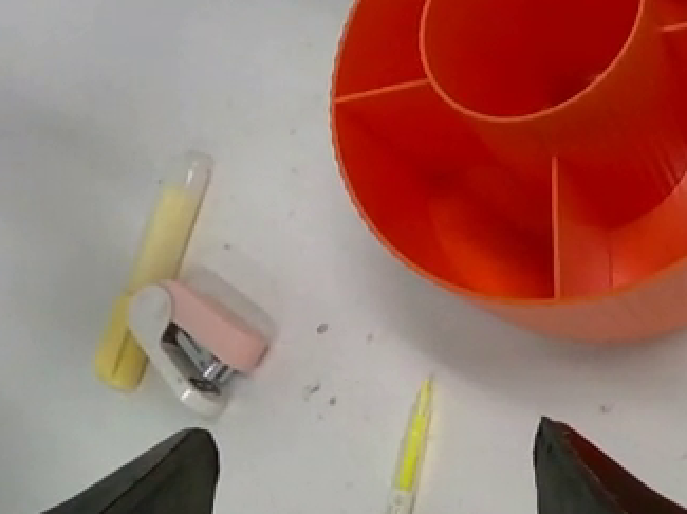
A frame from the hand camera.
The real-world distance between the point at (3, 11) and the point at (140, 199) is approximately 0.190 meters.
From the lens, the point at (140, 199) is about 0.446 meters away.
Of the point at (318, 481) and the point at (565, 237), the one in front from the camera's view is the point at (565, 237).
